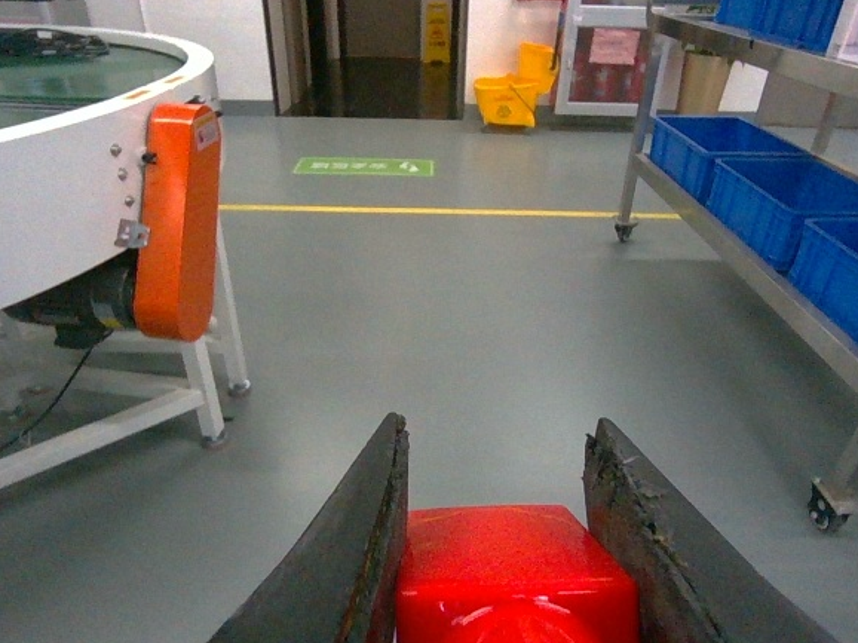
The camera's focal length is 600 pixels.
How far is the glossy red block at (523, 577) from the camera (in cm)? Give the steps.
Physical size ≈ 3.1 cm
Opposite edges: (400, 577), (630, 577)
Size in pixels = 630 − 400 = 230 px
Distance = focal length × physical size ÷ size in pixels = 600 × 3.1 ÷ 230 = 8.1 cm
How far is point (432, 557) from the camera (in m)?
0.08
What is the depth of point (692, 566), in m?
0.07
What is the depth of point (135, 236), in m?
1.07
